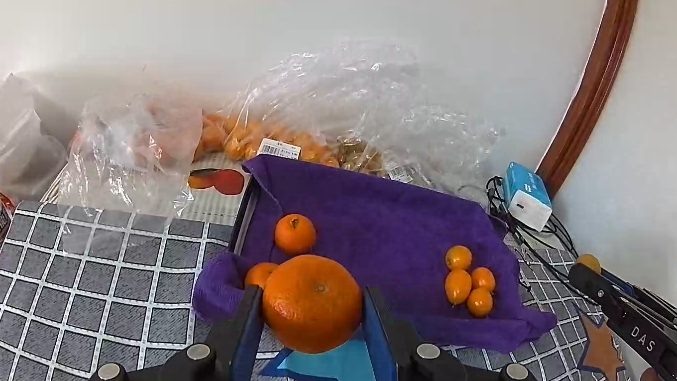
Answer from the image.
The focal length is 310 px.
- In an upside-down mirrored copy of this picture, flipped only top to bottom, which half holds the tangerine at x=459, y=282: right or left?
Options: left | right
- right
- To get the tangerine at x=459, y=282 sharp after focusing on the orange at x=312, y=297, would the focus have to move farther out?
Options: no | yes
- yes
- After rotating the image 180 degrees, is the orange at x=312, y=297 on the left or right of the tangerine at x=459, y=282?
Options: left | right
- right
